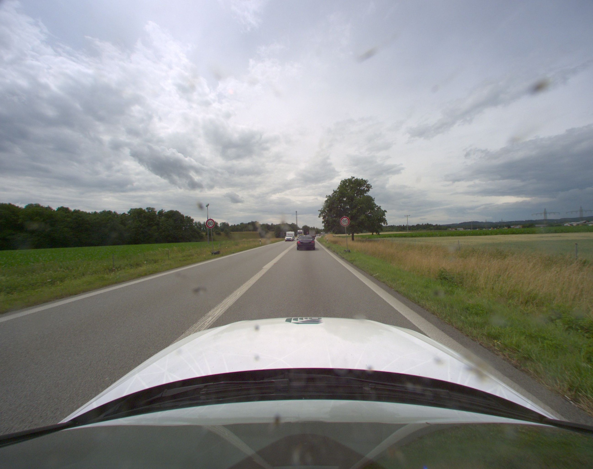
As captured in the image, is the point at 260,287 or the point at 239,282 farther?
the point at 239,282

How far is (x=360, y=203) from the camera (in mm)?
36522

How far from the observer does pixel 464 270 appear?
7.00 m

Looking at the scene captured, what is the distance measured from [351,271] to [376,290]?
297 cm

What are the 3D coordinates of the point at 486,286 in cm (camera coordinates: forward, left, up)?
(588, -494, -139)

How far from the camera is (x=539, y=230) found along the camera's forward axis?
46986 mm

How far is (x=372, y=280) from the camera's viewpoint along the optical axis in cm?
725

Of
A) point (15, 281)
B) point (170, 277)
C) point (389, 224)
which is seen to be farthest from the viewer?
point (389, 224)

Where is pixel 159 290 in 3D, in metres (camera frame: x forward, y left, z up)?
(6.34, 4.04, -1.61)

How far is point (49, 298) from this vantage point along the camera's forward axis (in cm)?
553

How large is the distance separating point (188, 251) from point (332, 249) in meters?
18.1

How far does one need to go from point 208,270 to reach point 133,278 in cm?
274

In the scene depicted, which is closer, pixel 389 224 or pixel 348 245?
pixel 348 245

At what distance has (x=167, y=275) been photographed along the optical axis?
875cm

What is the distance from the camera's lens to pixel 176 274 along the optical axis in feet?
30.1

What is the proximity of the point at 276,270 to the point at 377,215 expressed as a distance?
33.0 meters

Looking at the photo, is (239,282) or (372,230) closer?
(239,282)

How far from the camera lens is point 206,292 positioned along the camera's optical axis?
6.03 metres

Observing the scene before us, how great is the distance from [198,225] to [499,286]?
1771cm

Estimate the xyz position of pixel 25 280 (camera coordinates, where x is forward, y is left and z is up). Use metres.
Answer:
(9.41, 11.65, -1.97)

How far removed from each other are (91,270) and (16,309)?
9.47 metres

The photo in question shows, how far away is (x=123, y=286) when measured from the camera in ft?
22.9

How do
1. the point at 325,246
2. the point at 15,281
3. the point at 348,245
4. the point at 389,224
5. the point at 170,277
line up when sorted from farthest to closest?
the point at 389,224
the point at 325,246
the point at 348,245
the point at 15,281
the point at 170,277
